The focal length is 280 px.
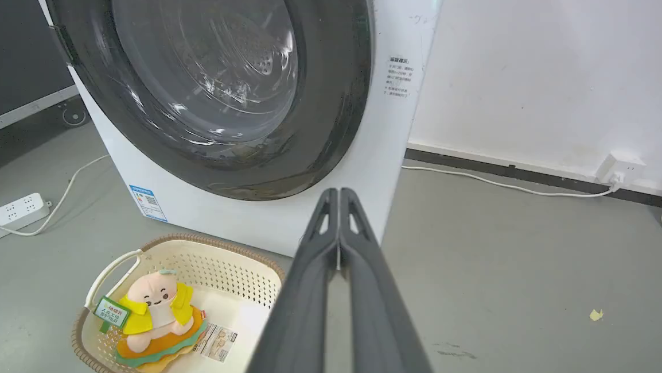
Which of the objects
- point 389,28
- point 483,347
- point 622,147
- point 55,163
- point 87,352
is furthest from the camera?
point 55,163

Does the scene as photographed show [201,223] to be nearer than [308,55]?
No

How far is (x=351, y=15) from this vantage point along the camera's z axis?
10.66 inches

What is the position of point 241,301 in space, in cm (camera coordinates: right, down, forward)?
(-18.8, 23.9, 58.9)

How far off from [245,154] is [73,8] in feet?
1.04

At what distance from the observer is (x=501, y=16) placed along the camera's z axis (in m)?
0.68

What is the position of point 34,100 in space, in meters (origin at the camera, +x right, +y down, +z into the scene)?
(-1.038, -0.299, 0.928)

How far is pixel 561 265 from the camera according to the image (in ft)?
2.29

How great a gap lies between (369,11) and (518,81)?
70.2 cm

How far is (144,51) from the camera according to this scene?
0.44 m

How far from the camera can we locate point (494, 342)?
561mm

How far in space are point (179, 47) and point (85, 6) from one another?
13.0 cm

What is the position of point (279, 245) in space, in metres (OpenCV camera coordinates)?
(-0.117, 0.130, 0.632)

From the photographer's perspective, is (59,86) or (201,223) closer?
(201,223)

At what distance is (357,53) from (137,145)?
0.43 metres

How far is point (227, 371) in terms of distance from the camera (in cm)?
49.9

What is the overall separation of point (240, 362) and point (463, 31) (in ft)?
3.01

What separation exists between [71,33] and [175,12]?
0.16 metres

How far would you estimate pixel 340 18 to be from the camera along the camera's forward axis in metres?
0.28

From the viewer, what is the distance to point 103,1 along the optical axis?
381 mm

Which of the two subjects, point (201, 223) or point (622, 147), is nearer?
point (201, 223)

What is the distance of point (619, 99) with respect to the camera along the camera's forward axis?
2.366 feet

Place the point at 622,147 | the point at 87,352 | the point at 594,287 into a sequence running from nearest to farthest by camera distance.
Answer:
the point at 87,352 < the point at 594,287 < the point at 622,147
